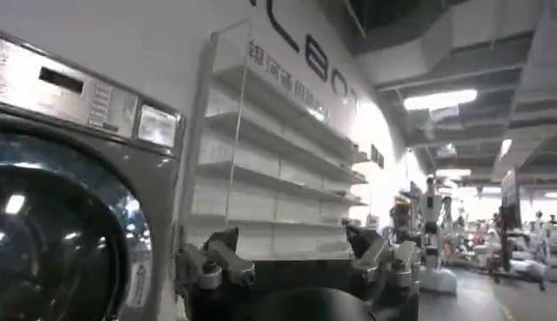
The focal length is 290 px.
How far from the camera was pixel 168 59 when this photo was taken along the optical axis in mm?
1845

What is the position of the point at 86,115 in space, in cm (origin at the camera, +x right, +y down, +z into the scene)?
(-40.2, -10.4, 58.7)

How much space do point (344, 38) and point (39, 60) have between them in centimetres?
482.2

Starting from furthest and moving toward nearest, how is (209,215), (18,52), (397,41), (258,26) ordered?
1. (397,41)
2. (258,26)
3. (209,215)
4. (18,52)

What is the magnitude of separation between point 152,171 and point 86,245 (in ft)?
0.713

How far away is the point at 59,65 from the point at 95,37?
1176 millimetres

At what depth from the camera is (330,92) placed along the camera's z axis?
163.63 inches

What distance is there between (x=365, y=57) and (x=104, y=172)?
5.371m

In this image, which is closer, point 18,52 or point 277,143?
point 18,52

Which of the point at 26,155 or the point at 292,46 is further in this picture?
the point at 292,46

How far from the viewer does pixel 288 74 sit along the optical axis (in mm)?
3166

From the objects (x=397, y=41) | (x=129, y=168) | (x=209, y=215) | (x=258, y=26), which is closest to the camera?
(x=129, y=168)

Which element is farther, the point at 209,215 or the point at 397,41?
the point at 397,41

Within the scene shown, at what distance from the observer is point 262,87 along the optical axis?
2209mm

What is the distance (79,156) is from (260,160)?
203.2cm

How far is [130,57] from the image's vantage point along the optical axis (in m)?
1.632

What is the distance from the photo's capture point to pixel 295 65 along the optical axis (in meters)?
3.311

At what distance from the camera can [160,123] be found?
2.408ft

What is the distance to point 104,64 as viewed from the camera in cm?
150.8

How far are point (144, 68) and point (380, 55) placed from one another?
4537 millimetres

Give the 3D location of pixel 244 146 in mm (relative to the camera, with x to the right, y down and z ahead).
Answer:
(-308, -167, 2408)

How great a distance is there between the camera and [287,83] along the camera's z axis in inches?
123.73

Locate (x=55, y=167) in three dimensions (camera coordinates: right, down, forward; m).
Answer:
(-0.443, 0.002, 0.557)
